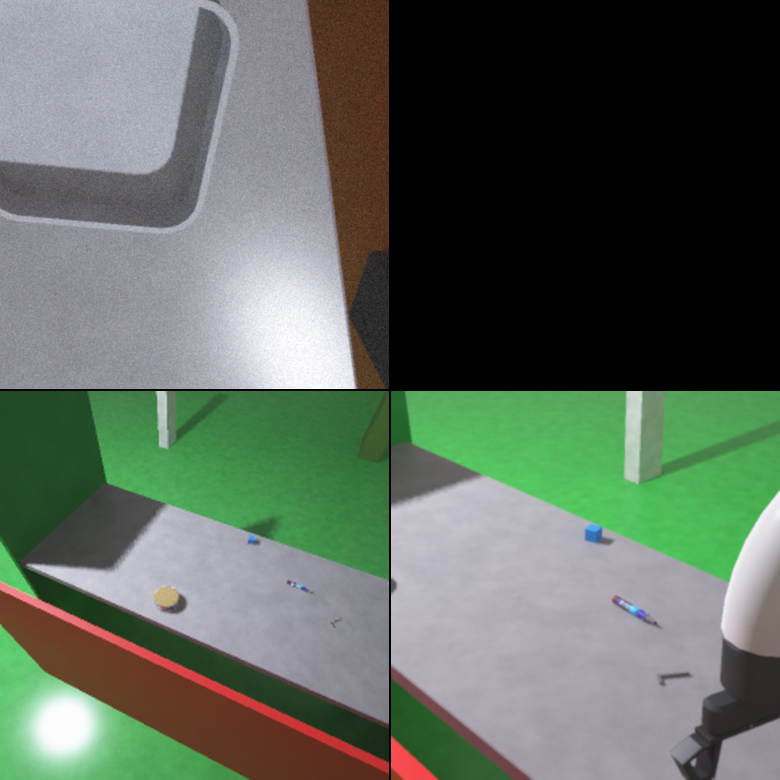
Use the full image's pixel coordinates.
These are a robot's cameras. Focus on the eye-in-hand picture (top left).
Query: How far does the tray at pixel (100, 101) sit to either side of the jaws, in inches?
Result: Close to 0.5 inches left.
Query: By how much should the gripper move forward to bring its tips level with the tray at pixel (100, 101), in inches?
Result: About 4.2 inches, forward only.
